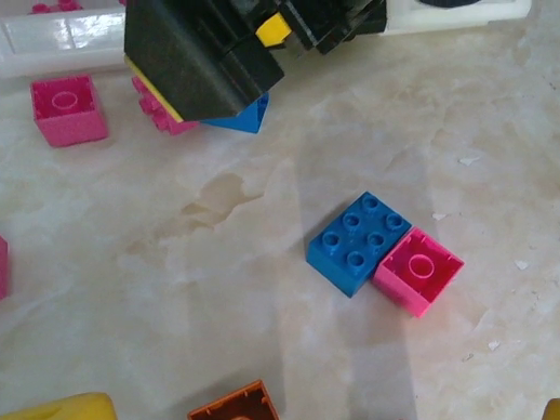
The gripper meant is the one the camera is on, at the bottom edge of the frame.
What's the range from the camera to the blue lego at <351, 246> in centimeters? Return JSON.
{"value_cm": 21.5}
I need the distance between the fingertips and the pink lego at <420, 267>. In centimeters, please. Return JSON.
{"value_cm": 13.1}
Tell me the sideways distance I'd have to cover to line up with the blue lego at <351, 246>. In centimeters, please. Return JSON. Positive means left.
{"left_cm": -1.2}
